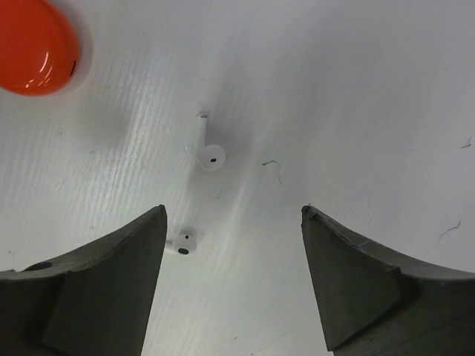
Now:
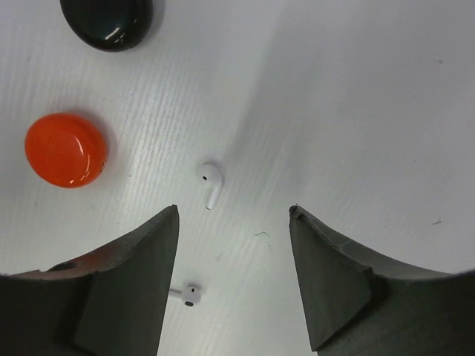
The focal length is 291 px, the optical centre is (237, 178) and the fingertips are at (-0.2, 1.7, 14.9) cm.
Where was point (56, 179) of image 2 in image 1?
[3, 76]
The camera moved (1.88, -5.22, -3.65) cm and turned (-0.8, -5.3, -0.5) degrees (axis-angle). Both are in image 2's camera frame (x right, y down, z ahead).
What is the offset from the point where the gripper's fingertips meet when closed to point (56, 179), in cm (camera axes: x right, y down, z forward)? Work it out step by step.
In image 1: (3, 76)
Lens distortion: small
With the camera's turn undone = (3, 76) rotated by (0.8, 5.3, 0.5) degrees = (44, 76)
Parallax in y = 76 - 179 = -103 px
Pixels from centre = 76 - 178 = -102 px
Depth = (focal length · move down - pixels from centre · move ahead) / parallax = (291 · (-5.22) - (-102) · (-3.65)) / (-103) = (-1519.02 - 372.3) / (-103) = -1891.32 / (-103) = 18.4 cm
Right of the camera ≈ -11.7 cm
Down from the camera ≈ 0.0 cm
From the fingertips = (right, down, depth) - fingertips = (-11.7, 0.0, 18.4) - (-0.2, 1.7, 14.9) = (-11.5, -1.7, 3.5) cm
Between the fingers? no
